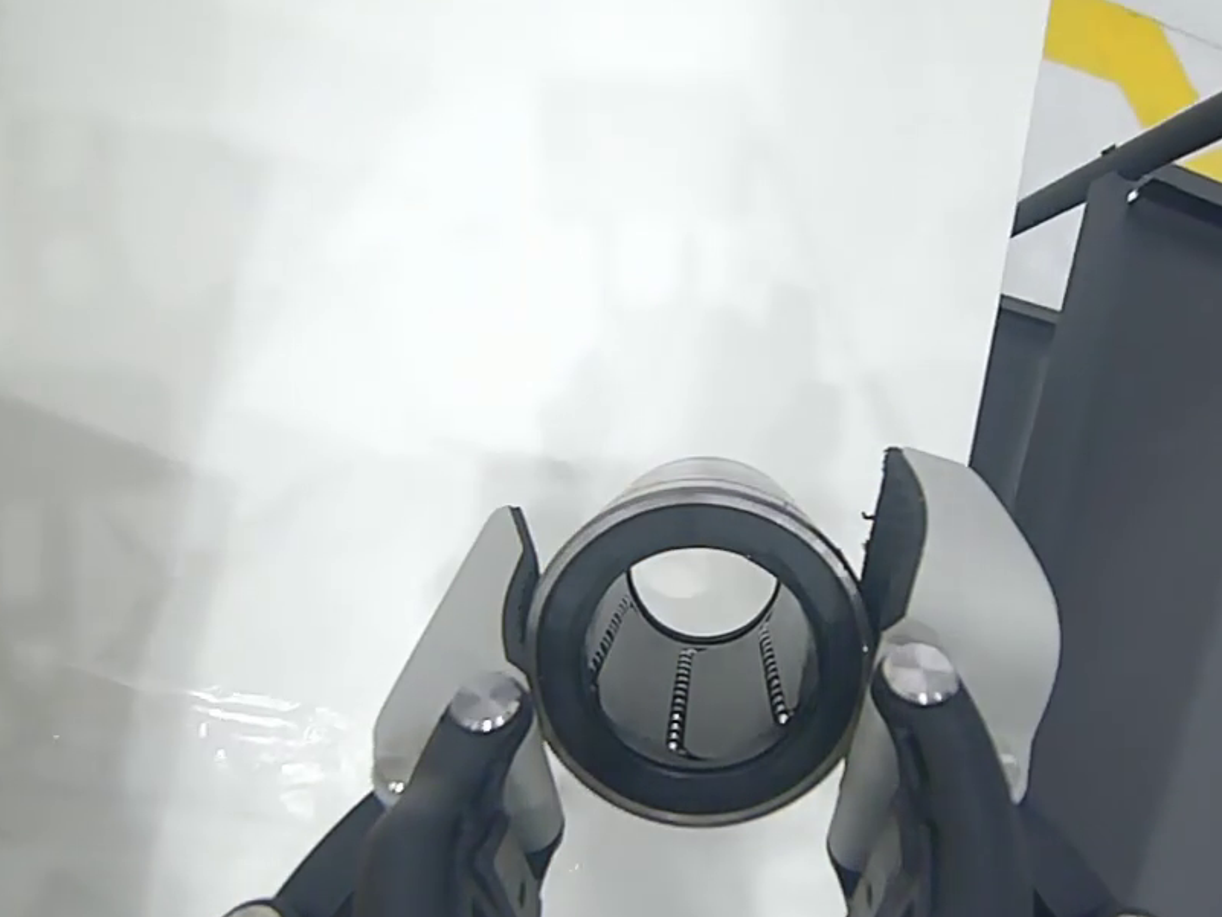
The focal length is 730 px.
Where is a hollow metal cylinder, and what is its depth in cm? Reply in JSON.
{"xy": [728, 655], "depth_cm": 14.2}
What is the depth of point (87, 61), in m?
0.20
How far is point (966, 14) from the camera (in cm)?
24.0
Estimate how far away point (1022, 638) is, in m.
0.09
